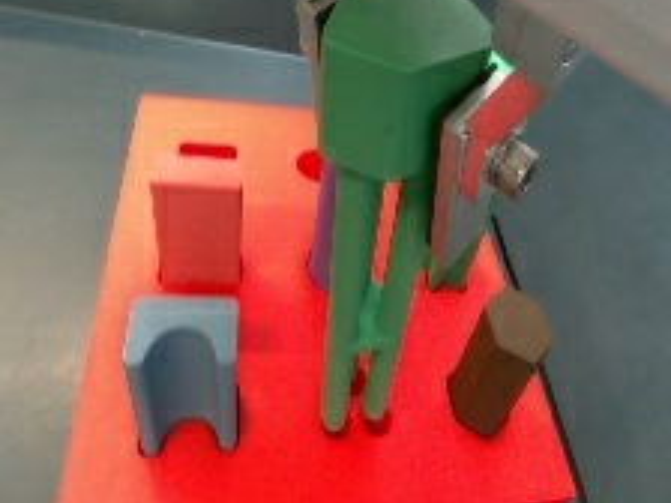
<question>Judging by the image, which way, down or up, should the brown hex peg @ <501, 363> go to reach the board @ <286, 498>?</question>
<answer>Down.</answer>
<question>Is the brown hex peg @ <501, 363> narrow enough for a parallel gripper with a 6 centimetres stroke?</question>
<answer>Yep.</answer>
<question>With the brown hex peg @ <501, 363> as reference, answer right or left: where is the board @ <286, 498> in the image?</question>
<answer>Left.</answer>
